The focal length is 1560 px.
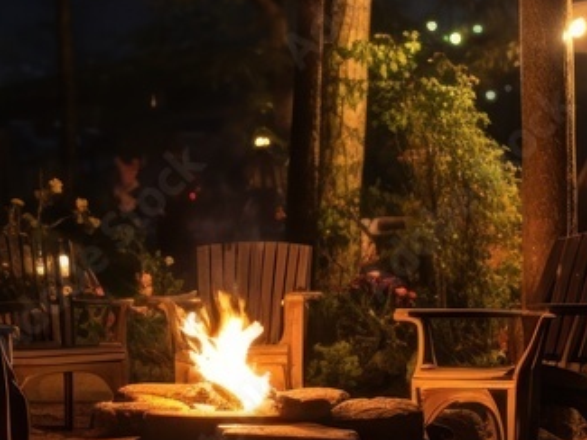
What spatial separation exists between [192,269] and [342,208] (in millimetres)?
2205

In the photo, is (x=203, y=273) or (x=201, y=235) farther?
(x=201, y=235)

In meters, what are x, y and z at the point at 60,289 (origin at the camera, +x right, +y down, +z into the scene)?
(-1.06, 0.32, 7.11)

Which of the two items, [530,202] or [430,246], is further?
[430,246]

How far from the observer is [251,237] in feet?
36.6

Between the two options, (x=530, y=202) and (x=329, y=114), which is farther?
(x=329, y=114)

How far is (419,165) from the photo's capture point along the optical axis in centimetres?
920

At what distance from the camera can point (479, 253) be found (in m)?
8.80

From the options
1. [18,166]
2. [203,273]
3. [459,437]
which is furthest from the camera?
[18,166]

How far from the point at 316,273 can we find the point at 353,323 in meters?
0.56

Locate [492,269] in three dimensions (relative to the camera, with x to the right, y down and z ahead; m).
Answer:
(1.11, 0.28, 8.79)

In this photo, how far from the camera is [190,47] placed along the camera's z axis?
82.6ft

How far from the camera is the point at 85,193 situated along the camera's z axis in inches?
938

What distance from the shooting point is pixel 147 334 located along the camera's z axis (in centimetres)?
880

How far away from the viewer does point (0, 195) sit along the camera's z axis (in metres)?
19.4

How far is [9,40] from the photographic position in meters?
49.5

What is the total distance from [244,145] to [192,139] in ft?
10.7

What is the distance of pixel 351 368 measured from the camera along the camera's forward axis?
8.02 m

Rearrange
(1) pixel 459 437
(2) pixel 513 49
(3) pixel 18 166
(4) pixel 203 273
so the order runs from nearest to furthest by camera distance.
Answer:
(1) pixel 459 437
(4) pixel 203 273
(2) pixel 513 49
(3) pixel 18 166

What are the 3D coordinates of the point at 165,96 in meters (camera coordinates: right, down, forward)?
(-2.07, -1.99, 25.05)

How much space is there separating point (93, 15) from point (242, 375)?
49907 mm

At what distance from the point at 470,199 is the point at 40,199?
2.52 metres

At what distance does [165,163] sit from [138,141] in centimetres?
145
